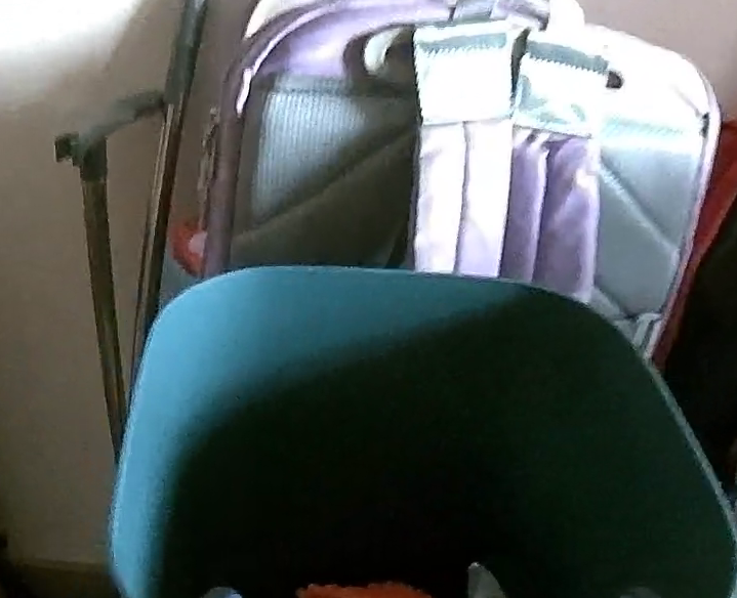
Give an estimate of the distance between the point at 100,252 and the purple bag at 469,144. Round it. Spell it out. thirteen inches
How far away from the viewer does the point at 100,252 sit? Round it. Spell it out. twenty-three inches
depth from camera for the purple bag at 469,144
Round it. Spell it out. sixteen inches
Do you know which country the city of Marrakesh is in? Marrakesh is in Morocco.
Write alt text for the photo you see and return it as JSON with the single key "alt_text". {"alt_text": "A teal, rounded chair-back-like surface in front of a purple and grey backpack leaning near a pale wall, with dark metal poles to the left."}
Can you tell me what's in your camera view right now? A smooth teal surface, rather like a chair back or open container, stands in front of a purple and grey backpack, with dark metal poles to the left and a pale wall behind.
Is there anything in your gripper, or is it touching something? I can't see the gripper clearly holding anything, though something orange-red is partly visible at the bottom edge.
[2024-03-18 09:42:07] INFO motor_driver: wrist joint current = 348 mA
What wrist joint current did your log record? 348 mA
